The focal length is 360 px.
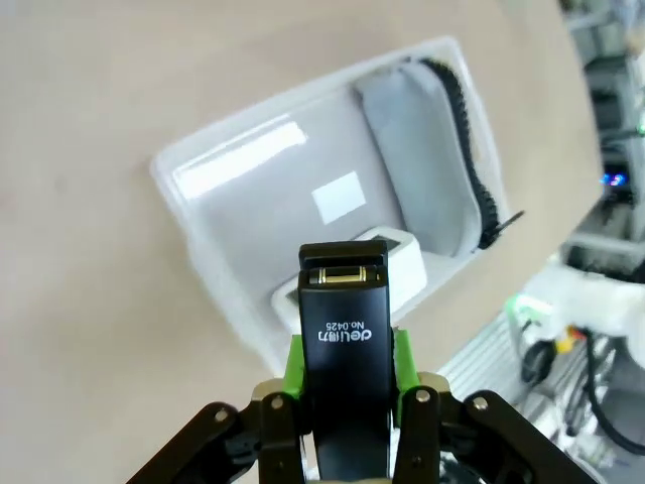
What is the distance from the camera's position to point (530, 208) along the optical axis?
518mm

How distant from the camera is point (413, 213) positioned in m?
0.358

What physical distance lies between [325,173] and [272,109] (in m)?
0.079

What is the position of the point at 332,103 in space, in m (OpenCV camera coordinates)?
(0.002, -0.153, 0.332)

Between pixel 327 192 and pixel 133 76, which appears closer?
pixel 133 76

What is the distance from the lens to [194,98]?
27.7 cm

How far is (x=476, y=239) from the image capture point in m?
0.315

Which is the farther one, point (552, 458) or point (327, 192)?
point (327, 192)

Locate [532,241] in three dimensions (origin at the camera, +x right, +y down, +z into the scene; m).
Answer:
(0.334, -0.032, 0.537)

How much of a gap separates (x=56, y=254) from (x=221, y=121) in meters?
0.183

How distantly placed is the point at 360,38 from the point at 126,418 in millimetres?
455

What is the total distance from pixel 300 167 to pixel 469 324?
1.083 ft

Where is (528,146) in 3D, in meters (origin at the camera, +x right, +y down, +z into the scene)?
(0.311, -0.178, 0.493)

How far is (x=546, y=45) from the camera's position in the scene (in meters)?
0.490

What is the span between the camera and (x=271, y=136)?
0.313 m

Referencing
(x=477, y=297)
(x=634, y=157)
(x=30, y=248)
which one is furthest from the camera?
(x=634, y=157)

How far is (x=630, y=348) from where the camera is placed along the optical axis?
491 mm

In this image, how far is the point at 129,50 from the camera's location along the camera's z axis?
241mm

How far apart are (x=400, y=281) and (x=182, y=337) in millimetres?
204

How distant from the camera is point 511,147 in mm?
471

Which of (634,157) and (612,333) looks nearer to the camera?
(612,333)

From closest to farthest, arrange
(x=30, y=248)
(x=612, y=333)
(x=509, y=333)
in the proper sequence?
(x=30, y=248) → (x=612, y=333) → (x=509, y=333)

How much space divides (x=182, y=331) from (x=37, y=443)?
0.701 ft
